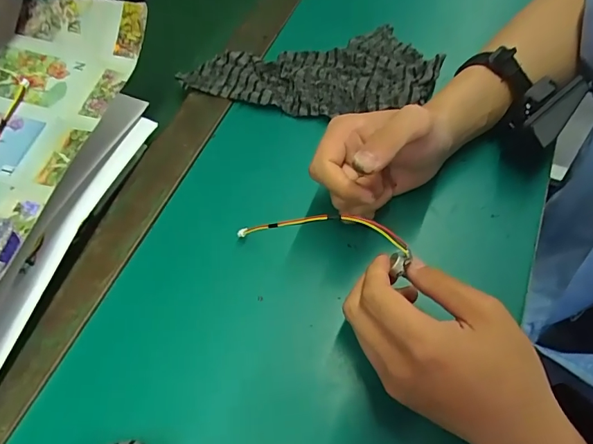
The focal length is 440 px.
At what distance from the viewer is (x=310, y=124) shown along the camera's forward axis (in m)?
0.42

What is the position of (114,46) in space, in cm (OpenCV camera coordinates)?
(-15.6, -15.0, 37.5)

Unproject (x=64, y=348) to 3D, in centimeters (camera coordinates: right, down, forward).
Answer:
(-17.2, 9.4, 32.5)

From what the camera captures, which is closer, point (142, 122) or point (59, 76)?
point (59, 76)

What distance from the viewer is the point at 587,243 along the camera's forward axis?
1.165 ft

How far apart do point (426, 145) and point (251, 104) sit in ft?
0.65

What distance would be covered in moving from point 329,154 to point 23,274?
0.24 m

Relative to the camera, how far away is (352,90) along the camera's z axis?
1.371 ft

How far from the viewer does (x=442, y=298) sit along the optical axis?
0.28 m

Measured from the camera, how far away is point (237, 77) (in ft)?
1.48

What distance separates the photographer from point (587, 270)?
29.4 cm

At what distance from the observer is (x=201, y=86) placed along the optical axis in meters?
0.45

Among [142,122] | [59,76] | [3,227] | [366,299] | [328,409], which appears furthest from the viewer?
[142,122]

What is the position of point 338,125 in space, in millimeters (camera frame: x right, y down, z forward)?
(31, -71, 320)

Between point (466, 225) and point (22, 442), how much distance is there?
0.37 metres

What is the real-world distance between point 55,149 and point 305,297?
226mm

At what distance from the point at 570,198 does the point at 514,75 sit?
0.11 m

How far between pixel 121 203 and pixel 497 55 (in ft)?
1.12

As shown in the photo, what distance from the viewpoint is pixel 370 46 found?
0.45 m

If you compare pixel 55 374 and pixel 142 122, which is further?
pixel 142 122

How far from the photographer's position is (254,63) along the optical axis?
0.46m

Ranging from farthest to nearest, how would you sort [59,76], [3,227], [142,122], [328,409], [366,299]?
1. [142,122]
2. [59,76]
3. [328,409]
4. [3,227]
5. [366,299]

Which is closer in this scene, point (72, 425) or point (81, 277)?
point (72, 425)
